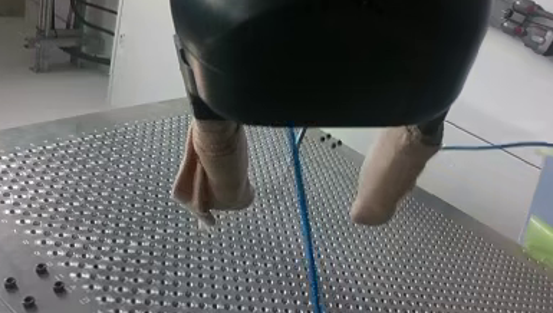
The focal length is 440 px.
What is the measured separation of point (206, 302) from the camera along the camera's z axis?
1.554ft

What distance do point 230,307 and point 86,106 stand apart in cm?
182.6

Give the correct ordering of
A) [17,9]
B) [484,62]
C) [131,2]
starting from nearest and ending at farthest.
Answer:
[484,62]
[131,2]
[17,9]

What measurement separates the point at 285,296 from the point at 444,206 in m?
0.487

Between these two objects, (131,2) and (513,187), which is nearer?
(513,187)

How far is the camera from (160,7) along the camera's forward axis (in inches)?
69.45

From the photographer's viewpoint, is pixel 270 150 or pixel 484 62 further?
pixel 484 62

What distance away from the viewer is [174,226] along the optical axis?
1.844ft

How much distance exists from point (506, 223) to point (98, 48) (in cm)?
207.0

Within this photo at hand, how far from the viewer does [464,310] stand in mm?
605

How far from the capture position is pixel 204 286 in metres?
0.495

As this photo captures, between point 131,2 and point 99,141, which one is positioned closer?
point 99,141

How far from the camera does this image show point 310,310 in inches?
20.16

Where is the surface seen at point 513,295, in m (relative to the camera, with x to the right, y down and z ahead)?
(0.372, 0.218, 0.678)

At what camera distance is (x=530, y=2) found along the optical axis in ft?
4.153

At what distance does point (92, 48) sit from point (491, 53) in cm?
192.9

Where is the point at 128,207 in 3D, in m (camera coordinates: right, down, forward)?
(-0.191, 0.066, 0.564)

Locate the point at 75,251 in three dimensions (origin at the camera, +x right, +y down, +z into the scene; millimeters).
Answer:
(-218, 104, 477)

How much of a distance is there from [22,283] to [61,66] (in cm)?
217.9

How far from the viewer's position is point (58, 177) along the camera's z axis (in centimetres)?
57.2

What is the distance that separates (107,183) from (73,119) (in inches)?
6.66

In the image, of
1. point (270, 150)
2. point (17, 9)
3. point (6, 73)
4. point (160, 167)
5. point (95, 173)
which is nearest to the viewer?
point (95, 173)

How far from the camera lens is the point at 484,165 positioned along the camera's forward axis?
124.1 centimetres
